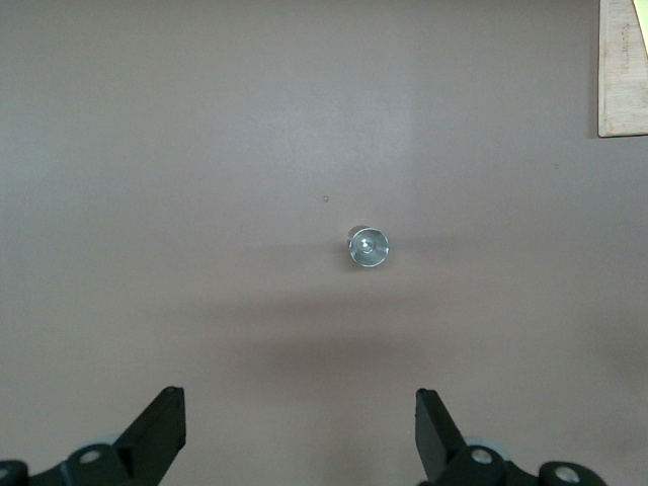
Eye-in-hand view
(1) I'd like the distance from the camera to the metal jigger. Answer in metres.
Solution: 0.500
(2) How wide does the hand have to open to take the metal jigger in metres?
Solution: 0.049
